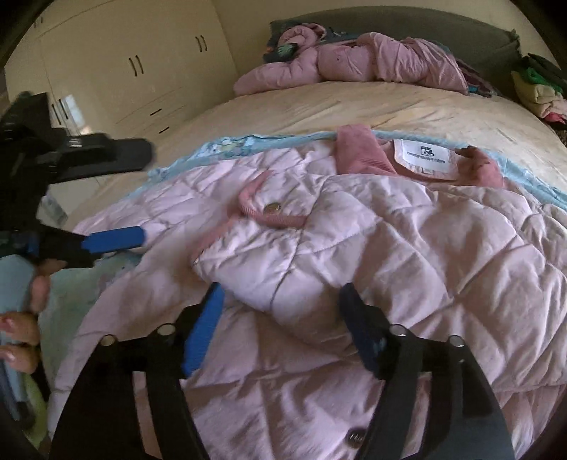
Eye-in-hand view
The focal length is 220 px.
Q: From the camera's point of view, is the spot at (215, 156) more than 30cm away? Write 1 for yes and 0 for no.
A: 1
Q: Can you tell me which is farther away, the pink quilted jacket at (408, 248) or the bed at (354, 106)?
A: The bed.
Q: what depth is the spot at (192, 199) at
Report lengths in centimetres. A rough figure will do.
A: ~27cm.
Q: What's the camera's distance to the spot at (292, 298) in centimetres? A rough figure will do.
A: ~12cm.
Q: i need the depth for the spot at (337, 115)
Report lengths in centimetres. A rough figure will do.
A: ~50cm.
Q: What's the distance from my viewpoint to the spot at (278, 403) in centimetres? A rough figure will do.
A: ~10cm.
Q: I want to know how far the spot at (384, 126) is from the camera. Report lengths in centimetres. A rough figure will do.
A: ~38cm.
Q: Tell me the distance between the spot at (292, 298) and the bed at (354, 106). Report lengths in centimetres. A rough figure will do.
A: ~62cm.
